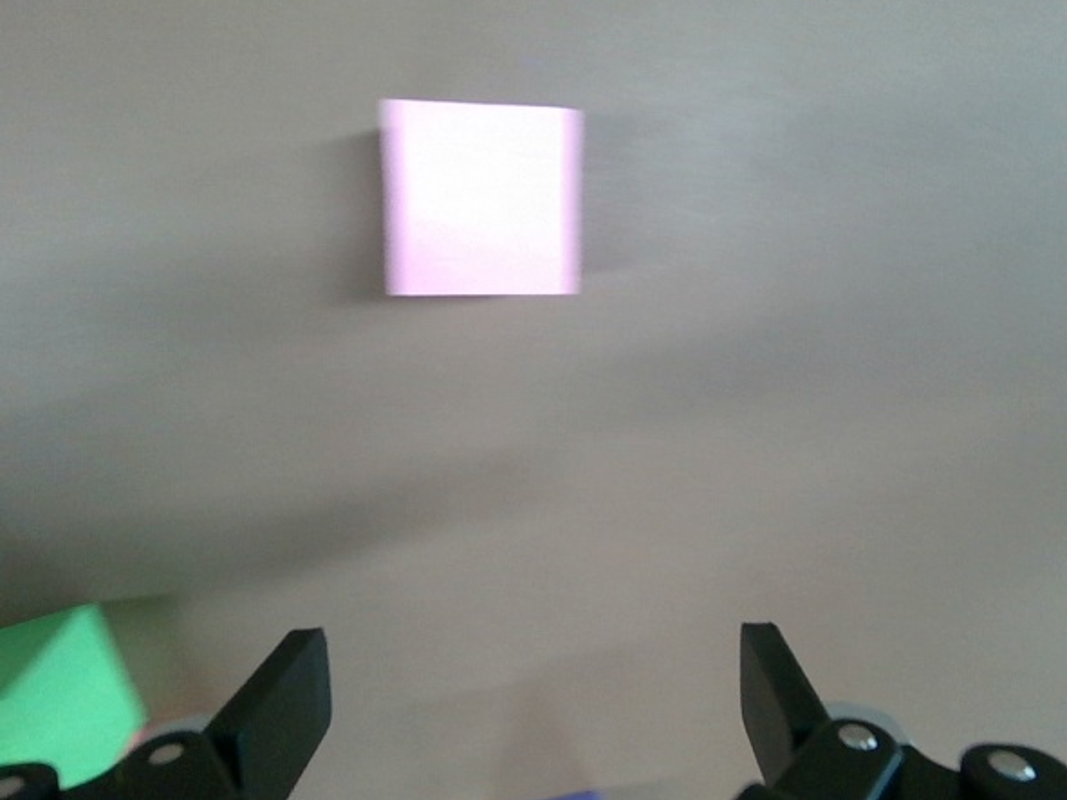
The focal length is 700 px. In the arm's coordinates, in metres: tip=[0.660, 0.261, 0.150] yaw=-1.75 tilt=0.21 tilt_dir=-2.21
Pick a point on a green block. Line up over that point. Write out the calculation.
Green block: pixel (69, 705)
Going straight down, the gripper lands at: (490, 450)
Error right in the image ≈ -0.160 m
Error up in the image ≈ -0.074 m
Image right, in the arm's axes = (cos(yaw), sin(yaw)) = (cos(-1.75), sin(-1.75)) = (-0.178, -0.984)
Image up, in the arm's axes = (-sin(yaw), cos(yaw)) = (0.984, -0.178)
Move = error right * image right + error up * image up = -0.160 * (-0.178, -0.984) + (-0.074) * (0.984, -0.178) = (-0.044, 0.171) m
Target = tip + move = (0.660, 0.261) + (-0.044, 0.171) = (0.616, 0.432) m
Length of the move = sqrt((-0.044)^2 + 0.171^2) = 0.177 m
Already lined up (within 0.02 m)? 0.177 >= 0.02, so no
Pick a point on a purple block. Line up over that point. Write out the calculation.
Purple block: pixel (482, 177)
Going straight down, the gripper lands at: (490, 450)
Error right in the image ≈ -0.002 m
Error up in the image ≈ 0.111 m
Image right, in the arm's axes = (cos(yaw), sin(yaw)) = (cos(-1.75), sin(-1.75)) = (-0.178, -0.984)
Image up, in the arm's axes = (-sin(yaw), cos(yaw)) = (0.984, -0.178)
Move = error right * image right + error up * image up = -0.002 * (-0.178, -0.984) + 0.111 * (0.984, -0.178) = (0.110, -0.018) m
Target = tip + move = (0.660, 0.261) + (0.110, -0.018) = (0.770, 0.243) m
Length of the move = sqrt(0.110^2 + (-0.018)^2) = 0.111 m
Already lined up (within 0.02 m)? 0.111 >= 0.02, so no
